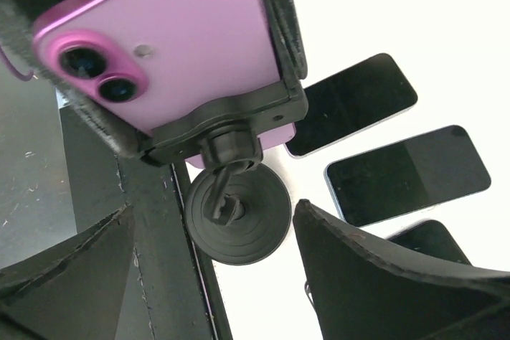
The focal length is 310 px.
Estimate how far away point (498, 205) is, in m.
0.296
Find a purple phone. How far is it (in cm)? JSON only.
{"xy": [159, 53], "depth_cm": 10.6}
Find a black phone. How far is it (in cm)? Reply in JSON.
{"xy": [368, 92], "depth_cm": 33.6}
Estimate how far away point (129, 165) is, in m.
0.373
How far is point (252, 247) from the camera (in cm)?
32.3
